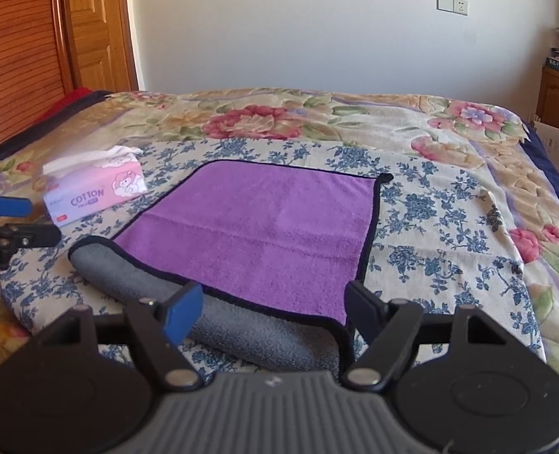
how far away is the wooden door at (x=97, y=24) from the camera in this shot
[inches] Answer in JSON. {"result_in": 50.9}
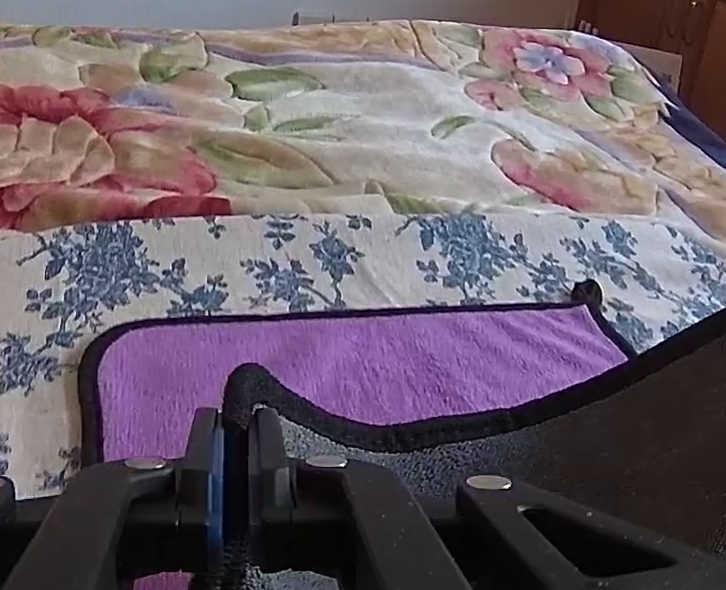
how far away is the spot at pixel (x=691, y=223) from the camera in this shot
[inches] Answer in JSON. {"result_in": 24.7}
